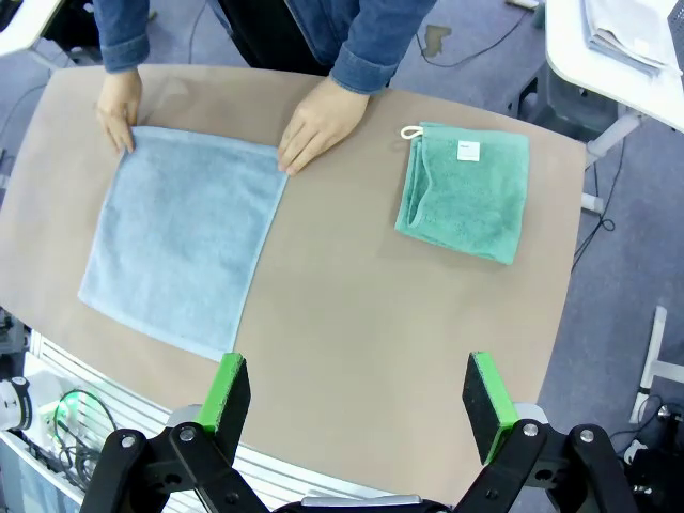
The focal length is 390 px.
Give the depth of the green towel at (467, 191) relative to the camera. 51.6 cm
Depth of point (242, 173) from the viewer? 58.8 cm
Point (111, 327) — depth? 60.1 cm
How distant is the green towel at (467, 191) from point (242, 173)? 34.4 cm
Give the depth of point (392, 339) relative to the camera. 53.5 cm
Say which is more distant from the camera: point (616, 495) or point (273, 169). Point (273, 169)
